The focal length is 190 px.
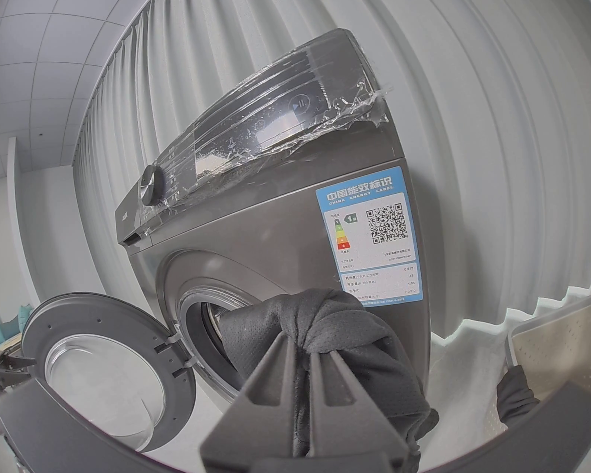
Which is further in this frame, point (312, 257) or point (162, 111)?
point (162, 111)

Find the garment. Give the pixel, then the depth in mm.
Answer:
(342,331), 77 mm

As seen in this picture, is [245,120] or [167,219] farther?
[167,219]

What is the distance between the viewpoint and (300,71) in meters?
0.126

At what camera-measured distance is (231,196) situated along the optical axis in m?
0.189

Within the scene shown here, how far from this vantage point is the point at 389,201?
13.2 cm

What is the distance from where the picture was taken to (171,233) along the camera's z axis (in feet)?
0.846

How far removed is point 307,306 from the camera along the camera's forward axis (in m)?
0.089

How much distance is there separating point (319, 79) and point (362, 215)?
111 mm

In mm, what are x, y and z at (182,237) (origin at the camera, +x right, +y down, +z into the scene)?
(-158, 2, 247)

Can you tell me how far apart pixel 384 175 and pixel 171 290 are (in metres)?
0.414

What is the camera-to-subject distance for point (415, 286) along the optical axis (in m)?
0.141

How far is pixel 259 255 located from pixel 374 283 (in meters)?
0.114

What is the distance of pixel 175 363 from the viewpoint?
0.366 m

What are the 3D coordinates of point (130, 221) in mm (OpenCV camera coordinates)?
(-333, -27, 317)

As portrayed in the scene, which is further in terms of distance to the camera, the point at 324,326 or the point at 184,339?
the point at 184,339

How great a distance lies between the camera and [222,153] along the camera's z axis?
172 mm

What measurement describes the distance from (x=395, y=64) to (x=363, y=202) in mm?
677
